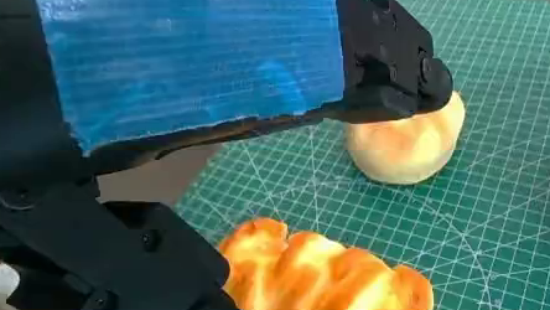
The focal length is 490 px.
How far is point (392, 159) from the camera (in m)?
0.29
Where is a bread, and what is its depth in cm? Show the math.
Location: (401, 151)
Endpoints: (355, 161), (460, 129)
Apparent size = sqrt((460 - 355)^2 + (161 - 129)^2) = 110 px
Actual size ≈ 6.8 cm
Distance from the camera = focal length * actual size / apparent size = 490 * 6.8 / 110 = 30.3 cm
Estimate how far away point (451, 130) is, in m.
0.29
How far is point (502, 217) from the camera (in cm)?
28.5
